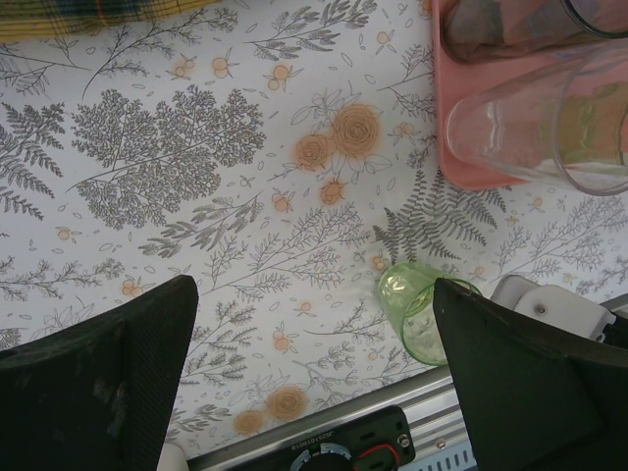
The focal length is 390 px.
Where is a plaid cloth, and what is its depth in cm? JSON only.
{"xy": [25, 19], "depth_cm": 24.6}
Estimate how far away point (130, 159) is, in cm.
30.1
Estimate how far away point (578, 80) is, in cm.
21.9
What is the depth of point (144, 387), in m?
0.105
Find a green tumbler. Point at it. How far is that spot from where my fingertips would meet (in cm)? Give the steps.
Where the fingertips would meet: at (313, 284), depth ≈ 14.9 cm
Green tumbler: at (406, 285), depth ≈ 30.5 cm
Ahead = object depth - fingertip depth = 30.5 - 14.9 = 15.6 cm
Right of the fingertips ≈ 7.5 cm
Down from the fingertips ≈ 2.0 cm
Straight-line distance = √(ahead² + right² + down²) = √(15.6² + 7.5² + 2.0²) = 17.4 cm
